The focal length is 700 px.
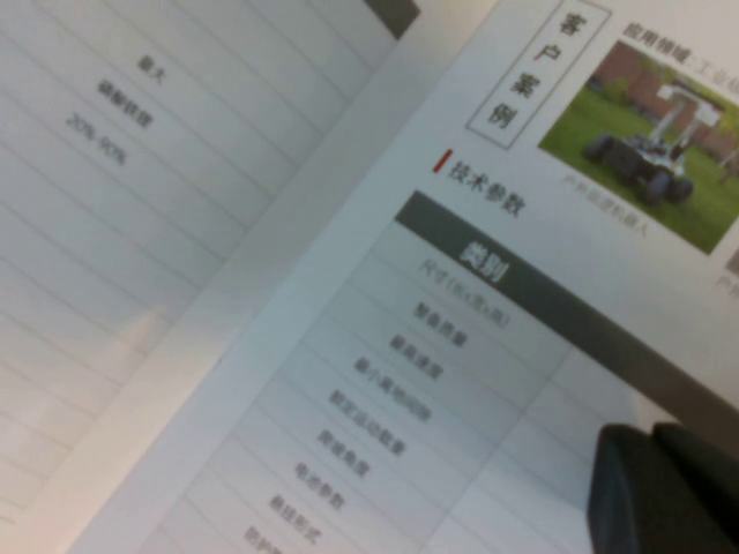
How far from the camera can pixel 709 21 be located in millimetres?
130

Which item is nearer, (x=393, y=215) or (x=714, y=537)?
(x=714, y=537)

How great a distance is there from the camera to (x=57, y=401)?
0.435ft

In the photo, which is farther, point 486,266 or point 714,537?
point 486,266

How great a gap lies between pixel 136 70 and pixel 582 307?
9.1 centimetres

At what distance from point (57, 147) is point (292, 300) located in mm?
51

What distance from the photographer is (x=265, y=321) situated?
0.137m

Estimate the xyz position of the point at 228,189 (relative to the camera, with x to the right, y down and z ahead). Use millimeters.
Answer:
(-27, -20, 135)

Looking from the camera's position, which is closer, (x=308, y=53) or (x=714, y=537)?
(x=714, y=537)

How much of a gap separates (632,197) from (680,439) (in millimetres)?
43

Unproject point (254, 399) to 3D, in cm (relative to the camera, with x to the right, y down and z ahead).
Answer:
(-2.2, 2.1, 13.4)

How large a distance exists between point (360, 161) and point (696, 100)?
62 millimetres

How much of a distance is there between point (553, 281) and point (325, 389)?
1.82 inches

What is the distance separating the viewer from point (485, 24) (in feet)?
0.465

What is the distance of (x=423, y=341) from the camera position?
0.420ft

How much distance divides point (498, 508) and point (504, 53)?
86 millimetres

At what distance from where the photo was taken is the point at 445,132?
0.138 metres

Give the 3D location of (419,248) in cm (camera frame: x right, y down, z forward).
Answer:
(1.0, -0.8, 13.3)

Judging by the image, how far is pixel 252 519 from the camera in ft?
0.422

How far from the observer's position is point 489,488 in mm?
120

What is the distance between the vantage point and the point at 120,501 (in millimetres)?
135
